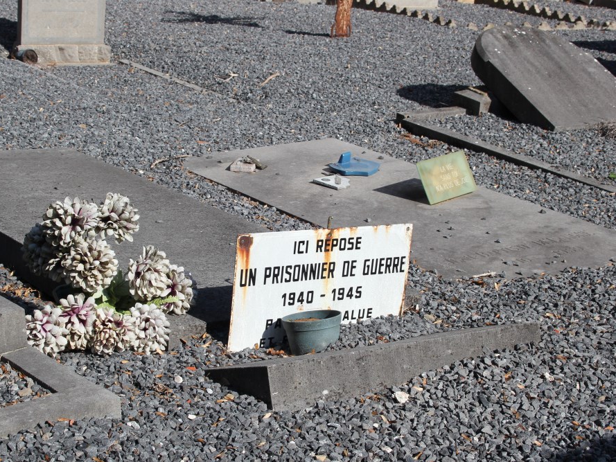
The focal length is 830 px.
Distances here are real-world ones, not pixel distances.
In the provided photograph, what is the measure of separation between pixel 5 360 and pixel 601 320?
3.32 metres

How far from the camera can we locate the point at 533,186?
7.71 metres

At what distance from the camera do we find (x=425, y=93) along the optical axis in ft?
36.2

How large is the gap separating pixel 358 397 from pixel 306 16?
45.1 ft

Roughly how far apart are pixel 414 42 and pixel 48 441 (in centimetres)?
1239

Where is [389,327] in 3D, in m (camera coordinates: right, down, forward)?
(0.44, 0.52, 4.47)

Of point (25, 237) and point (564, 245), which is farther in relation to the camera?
point (564, 245)

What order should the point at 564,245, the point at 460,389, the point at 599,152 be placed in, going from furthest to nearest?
the point at 599,152
the point at 564,245
the point at 460,389

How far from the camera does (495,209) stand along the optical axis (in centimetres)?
689

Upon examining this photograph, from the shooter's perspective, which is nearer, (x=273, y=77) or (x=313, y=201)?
(x=313, y=201)

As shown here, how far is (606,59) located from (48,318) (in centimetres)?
1281

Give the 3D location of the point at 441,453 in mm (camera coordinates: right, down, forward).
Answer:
(556, 924, 3437)

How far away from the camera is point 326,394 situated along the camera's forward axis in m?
3.76

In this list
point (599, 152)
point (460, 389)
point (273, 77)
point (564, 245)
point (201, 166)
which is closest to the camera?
point (460, 389)

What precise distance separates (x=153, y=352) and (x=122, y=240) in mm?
579

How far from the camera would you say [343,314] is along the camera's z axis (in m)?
4.42

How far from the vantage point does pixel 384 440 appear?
3.48m

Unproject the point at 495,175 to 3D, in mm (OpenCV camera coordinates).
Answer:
(1800, -533, 7966)

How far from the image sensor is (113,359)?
12.9 ft

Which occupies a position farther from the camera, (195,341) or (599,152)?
(599,152)

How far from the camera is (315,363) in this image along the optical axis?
3745 mm

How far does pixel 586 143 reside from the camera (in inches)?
359

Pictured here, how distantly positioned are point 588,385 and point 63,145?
17.2 feet
